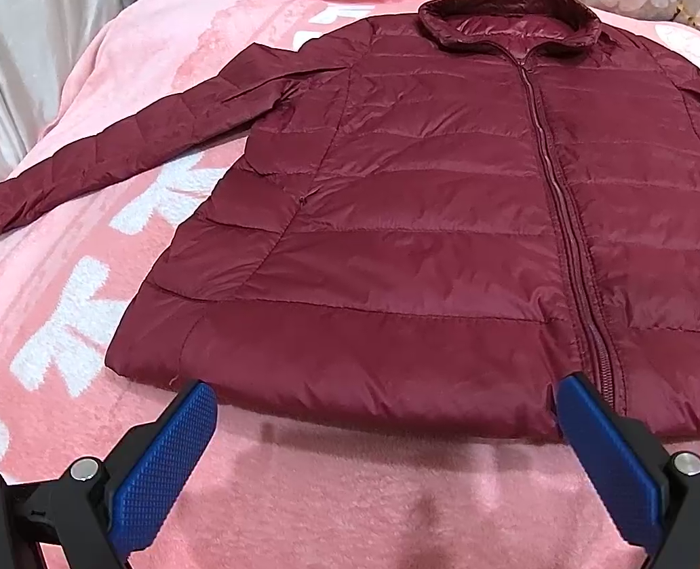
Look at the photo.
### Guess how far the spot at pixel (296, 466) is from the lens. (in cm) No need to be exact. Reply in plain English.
Measured from the camera, the spot at pixel (296, 466) is 18 cm away.

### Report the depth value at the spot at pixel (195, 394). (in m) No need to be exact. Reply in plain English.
From where the picture was taken, the spot at pixel (195, 394) is about 0.11 m away.

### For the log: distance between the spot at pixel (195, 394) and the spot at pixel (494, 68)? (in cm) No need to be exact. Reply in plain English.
The estimated distance from the spot at pixel (494, 68) to the spot at pixel (195, 394) is 44 cm.

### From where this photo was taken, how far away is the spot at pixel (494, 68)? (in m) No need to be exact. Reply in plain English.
Seen from the camera, the spot at pixel (494, 68) lies at a depth of 0.39 m.

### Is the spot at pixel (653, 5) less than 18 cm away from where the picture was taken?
no

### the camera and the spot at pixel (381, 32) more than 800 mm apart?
no

